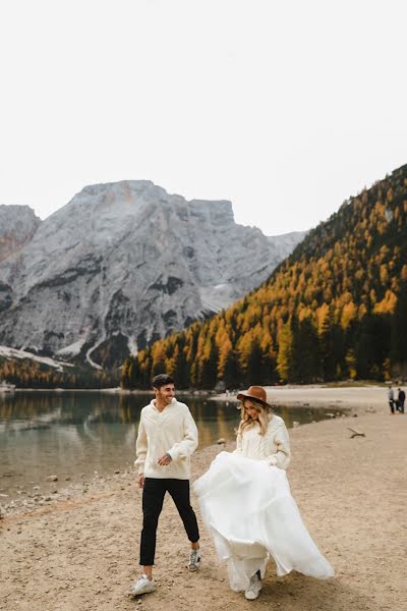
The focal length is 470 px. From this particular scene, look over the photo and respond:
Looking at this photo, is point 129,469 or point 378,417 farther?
point 378,417

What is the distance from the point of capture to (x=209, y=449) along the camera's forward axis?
85.7 feet

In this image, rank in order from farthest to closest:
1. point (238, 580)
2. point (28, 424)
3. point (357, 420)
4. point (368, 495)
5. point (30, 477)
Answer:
1. point (28, 424)
2. point (357, 420)
3. point (30, 477)
4. point (368, 495)
5. point (238, 580)

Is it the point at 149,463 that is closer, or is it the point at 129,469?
the point at 149,463

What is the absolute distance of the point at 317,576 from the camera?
19.6ft

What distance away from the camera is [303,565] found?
5.84 metres

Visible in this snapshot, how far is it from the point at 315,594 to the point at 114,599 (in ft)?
9.36

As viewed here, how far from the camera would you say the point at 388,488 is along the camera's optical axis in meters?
13.2

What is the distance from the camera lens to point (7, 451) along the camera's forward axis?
29438mm

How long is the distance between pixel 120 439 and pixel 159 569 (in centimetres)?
2847

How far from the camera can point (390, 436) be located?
24.7 meters

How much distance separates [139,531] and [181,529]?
933 millimetres

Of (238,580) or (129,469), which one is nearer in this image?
(238,580)

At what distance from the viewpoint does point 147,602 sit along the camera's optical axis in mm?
6523

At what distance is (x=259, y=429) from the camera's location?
685 cm

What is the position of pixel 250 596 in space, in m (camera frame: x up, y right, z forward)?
(-3.91, 0.64, 6.30)

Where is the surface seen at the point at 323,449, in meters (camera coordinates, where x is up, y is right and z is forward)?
(-6.68, 5.55, 21.75)

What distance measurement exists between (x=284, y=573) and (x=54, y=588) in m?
3.75

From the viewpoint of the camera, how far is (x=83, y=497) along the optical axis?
15164 millimetres

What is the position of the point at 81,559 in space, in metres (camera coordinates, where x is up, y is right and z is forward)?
(-4.65, -2.23, 8.58)

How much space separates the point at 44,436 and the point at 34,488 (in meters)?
20.2

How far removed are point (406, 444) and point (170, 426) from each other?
18.0 m

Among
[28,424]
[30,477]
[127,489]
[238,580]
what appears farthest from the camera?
[28,424]
